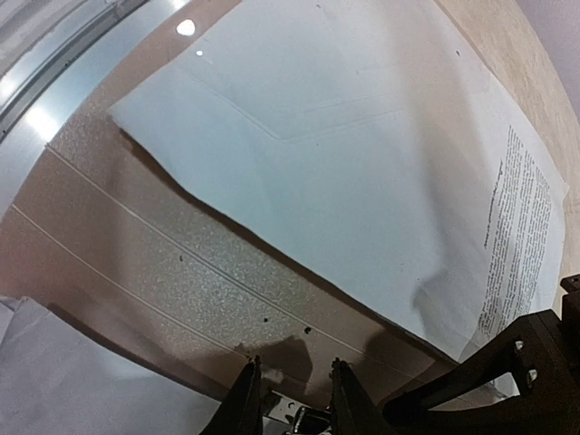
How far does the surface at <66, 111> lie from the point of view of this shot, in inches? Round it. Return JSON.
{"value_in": 3}
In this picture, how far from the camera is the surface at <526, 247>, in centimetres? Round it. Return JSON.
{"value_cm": 19}
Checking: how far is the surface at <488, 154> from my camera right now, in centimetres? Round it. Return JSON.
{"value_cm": 17}
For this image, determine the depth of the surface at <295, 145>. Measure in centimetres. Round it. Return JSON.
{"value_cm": 11}
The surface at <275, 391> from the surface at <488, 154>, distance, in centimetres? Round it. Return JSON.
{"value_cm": 19}
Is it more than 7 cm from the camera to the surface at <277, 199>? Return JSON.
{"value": true}
